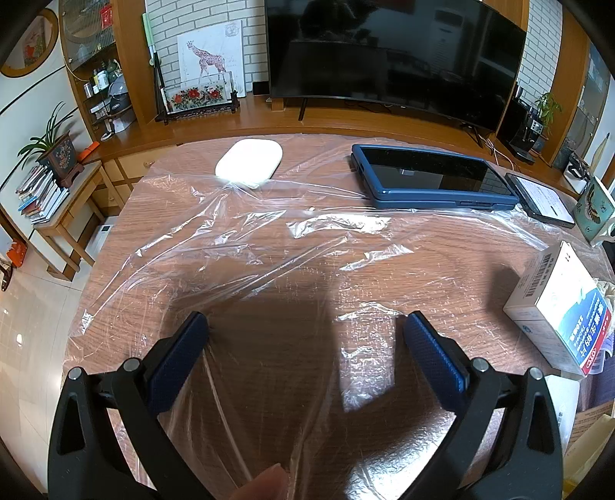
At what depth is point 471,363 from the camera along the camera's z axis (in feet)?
0.192

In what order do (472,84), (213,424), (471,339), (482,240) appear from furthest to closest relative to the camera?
(472,84) > (482,240) > (471,339) > (213,424)

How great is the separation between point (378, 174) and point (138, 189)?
21.3cm

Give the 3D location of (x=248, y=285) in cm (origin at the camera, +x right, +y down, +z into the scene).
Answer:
(-3.1, 1.9, 12.3)

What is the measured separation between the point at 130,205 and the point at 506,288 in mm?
304

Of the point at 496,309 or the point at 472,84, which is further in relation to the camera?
the point at 472,84

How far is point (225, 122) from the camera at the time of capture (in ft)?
2.983

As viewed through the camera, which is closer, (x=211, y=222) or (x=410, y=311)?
(x=410, y=311)

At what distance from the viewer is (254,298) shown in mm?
119

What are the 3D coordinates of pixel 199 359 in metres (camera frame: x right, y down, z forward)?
(-0.053, 0.054, 0.099)

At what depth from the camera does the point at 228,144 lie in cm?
20.7

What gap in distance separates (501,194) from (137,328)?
292mm

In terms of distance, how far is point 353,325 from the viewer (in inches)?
4.36

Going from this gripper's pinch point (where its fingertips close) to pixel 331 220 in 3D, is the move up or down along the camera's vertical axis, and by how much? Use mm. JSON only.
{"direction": "up", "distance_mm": 54}

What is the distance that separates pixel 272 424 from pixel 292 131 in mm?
966

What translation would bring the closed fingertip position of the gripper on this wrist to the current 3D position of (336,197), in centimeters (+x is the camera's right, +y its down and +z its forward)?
(2.2, -7.2, 3.1)

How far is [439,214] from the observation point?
154 millimetres

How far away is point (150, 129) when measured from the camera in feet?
3.232

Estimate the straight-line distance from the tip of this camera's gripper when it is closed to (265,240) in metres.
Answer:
0.048

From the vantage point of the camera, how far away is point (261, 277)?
126 mm

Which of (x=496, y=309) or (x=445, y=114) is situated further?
(x=445, y=114)

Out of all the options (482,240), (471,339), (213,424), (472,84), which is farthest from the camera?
(472,84)

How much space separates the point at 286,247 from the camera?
0.449 feet

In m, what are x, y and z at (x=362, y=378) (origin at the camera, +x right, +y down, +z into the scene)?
(0.026, 0.059, 0.096)

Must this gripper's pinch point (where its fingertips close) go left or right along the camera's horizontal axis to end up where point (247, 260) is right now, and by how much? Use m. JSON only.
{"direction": "left", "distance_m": 0.033}

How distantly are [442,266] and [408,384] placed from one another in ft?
0.247

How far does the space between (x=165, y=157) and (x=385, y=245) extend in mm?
231
